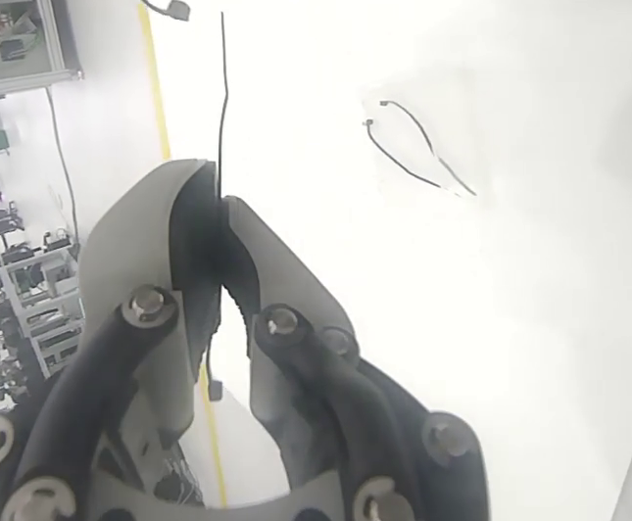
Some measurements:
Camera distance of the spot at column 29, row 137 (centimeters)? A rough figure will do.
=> 485 centimeters.
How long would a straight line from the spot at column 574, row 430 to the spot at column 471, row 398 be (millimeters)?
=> 75 millimeters.
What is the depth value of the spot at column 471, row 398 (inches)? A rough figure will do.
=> 16 inches.
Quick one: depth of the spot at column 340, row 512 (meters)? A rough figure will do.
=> 0.07 meters.
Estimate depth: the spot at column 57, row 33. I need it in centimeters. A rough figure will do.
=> 267 centimeters.
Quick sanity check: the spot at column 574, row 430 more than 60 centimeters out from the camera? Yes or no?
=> No.
